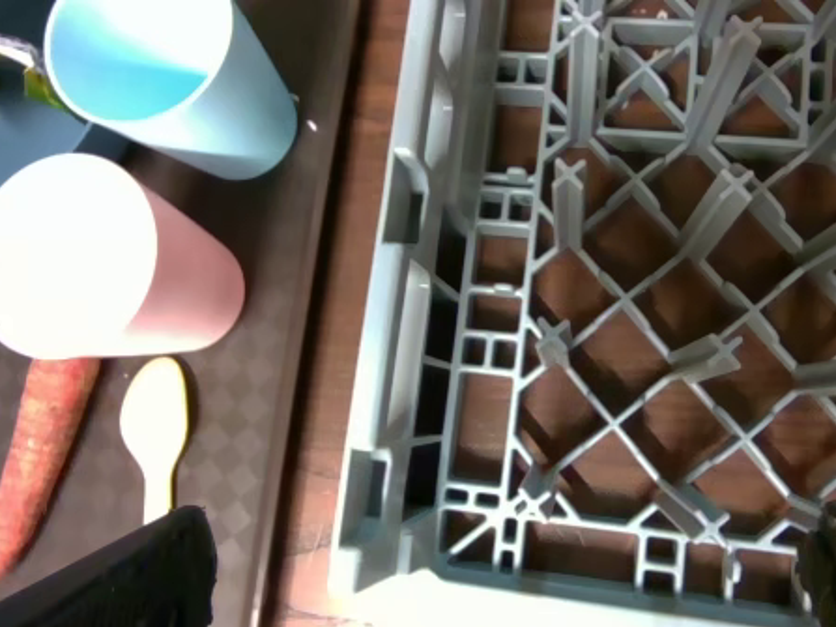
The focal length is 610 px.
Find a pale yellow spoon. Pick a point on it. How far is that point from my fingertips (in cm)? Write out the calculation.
Where the fingertips would meet: at (499, 557), depth: about 9.5 cm
Pale yellow spoon: at (156, 399), depth: about 29.2 cm
Ahead = object depth - fingertip depth = 29.2 - 9.5 = 19.7 cm
Right of the fingertips: about -16.7 cm
Down from the fingertips: about -0.3 cm
Distance = sqrt(ahead^2 + right^2 + down^2) = sqrt(19.7^2 + (-16.7)^2 + (-0.3)^2) = 25.8 cm
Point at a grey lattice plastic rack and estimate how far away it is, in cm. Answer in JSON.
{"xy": [438, 539], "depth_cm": 26.5}
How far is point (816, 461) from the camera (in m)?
0.27
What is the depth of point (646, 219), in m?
0.28
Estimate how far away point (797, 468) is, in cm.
26.6
